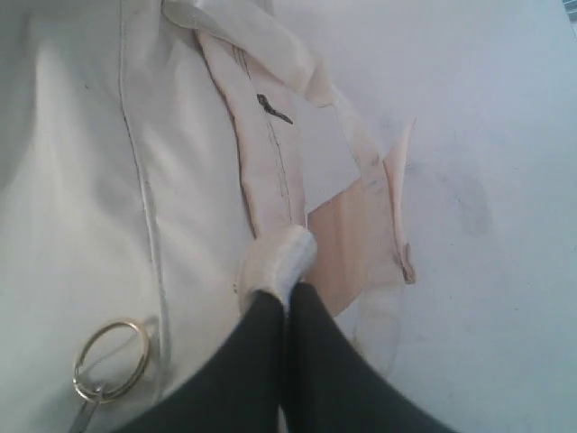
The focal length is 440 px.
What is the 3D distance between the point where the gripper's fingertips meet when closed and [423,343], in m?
0.275

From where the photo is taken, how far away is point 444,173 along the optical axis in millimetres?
408

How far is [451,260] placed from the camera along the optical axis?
14.97 inches

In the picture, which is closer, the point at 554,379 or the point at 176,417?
the point at 176,417

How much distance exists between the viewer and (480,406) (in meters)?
0.341

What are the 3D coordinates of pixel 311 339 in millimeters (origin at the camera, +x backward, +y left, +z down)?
(-87, -5, 28)

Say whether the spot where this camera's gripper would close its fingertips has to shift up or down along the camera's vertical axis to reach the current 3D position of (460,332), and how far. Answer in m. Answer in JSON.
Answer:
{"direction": "down", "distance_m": 0.076}

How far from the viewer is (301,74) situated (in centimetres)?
43.5

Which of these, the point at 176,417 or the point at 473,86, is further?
the point at 473,86

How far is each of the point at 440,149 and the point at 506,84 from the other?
99 mm

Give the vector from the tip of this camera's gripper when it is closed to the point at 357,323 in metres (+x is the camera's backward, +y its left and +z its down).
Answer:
(-0.242, -0.058, 0.070)

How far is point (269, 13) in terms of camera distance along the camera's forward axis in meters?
0.469

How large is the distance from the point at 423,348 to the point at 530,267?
0.115 m

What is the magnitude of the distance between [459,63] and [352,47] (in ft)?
0.352

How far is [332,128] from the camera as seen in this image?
427 millimetres

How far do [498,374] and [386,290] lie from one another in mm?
103

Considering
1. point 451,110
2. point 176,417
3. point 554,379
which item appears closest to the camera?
point 176,417

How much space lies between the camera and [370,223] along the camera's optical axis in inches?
15.45

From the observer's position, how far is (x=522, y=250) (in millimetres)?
381

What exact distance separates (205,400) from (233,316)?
0.820 feet

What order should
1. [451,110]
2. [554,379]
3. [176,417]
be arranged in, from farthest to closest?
[451,110], [554,379], [176,417]

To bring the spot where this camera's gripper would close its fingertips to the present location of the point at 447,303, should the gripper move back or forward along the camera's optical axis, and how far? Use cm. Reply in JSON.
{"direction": "forward", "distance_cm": 24.8}

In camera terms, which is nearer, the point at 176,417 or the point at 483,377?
the point at 176,417

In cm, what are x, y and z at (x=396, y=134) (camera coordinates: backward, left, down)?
(-42.4, -10.4, -6.0)

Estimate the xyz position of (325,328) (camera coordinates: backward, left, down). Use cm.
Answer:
(-9.1, -0.8, 2.7)

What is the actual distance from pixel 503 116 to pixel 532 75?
0.057 meters

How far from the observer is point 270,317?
0.094 metres
